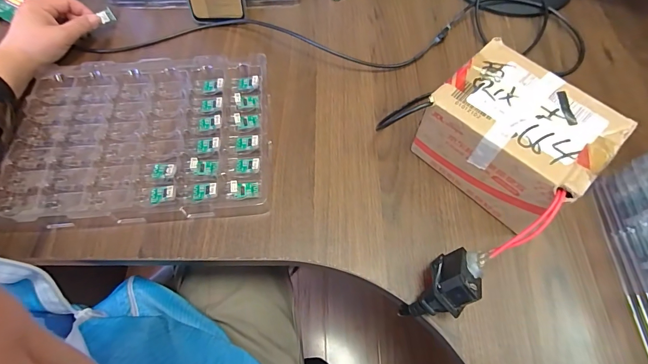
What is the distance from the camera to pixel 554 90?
306 millimetres

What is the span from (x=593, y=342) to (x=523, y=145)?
190 mm

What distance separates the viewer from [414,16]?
49.2 centimetres

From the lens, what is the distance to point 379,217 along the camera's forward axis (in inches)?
13.99

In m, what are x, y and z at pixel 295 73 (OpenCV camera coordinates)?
(-0.036, -0.141, 0.441)

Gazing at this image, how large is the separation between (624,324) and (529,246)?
0.336ft

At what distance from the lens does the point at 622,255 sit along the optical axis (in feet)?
1.094

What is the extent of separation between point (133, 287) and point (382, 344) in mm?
776

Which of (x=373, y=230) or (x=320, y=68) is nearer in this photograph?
(x=373, y=230)

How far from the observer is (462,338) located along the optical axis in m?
0.300

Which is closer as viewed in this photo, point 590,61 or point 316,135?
point 316,135

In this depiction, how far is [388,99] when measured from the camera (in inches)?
17.02

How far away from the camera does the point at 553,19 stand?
474 millimetres

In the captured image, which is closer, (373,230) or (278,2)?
(373,230)

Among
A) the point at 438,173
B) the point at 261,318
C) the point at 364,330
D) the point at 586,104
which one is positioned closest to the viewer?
the point at 586,104

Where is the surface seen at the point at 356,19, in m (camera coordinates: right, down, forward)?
(0.046, -0.230, 0.482)

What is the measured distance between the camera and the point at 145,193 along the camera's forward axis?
35.6cm

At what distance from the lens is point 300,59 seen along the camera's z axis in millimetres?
454

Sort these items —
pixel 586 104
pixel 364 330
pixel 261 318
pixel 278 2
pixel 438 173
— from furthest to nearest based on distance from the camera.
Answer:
pixel 364 330
pixel 278 2
pixel 261 318
pixel 438 173
pixel 586 104

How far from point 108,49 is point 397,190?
1.371 ft

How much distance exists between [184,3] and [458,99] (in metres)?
0.414

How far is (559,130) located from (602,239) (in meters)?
0.151

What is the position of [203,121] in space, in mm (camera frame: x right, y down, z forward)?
(-141, -71, 399)
